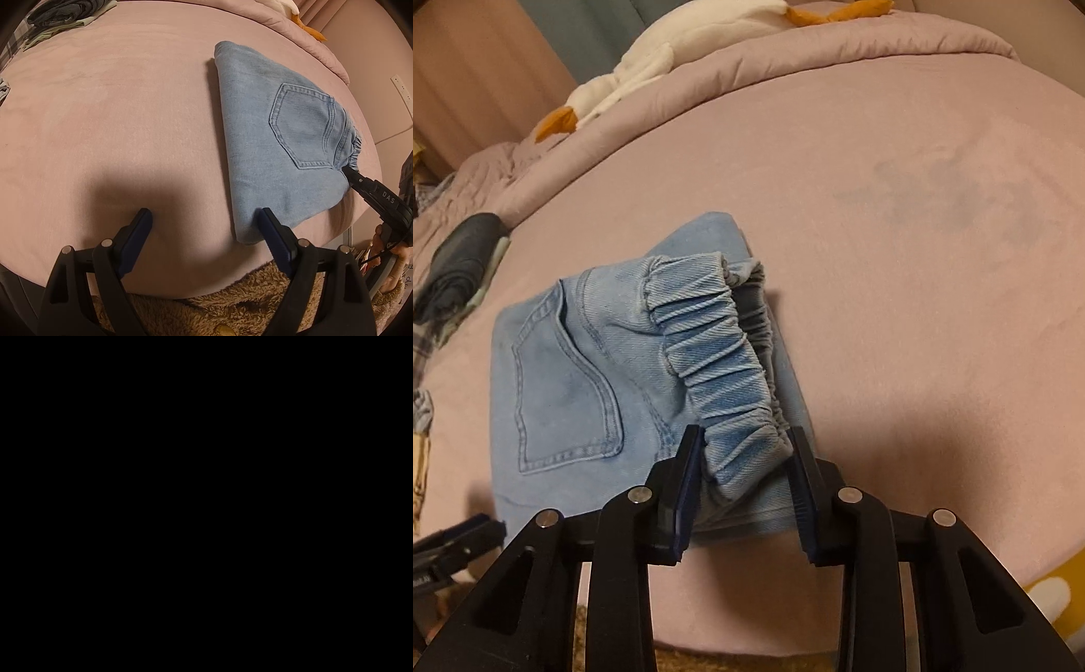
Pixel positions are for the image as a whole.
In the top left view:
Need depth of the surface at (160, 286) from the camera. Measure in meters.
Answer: 0.091 m
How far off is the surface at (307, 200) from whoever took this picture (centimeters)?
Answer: 12.5 cm
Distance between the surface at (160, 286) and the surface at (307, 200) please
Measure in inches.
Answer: 5.7 in
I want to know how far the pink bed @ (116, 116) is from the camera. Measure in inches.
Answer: 4.7 in
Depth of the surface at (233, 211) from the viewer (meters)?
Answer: 0.122 m
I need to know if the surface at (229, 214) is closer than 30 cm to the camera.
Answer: yes
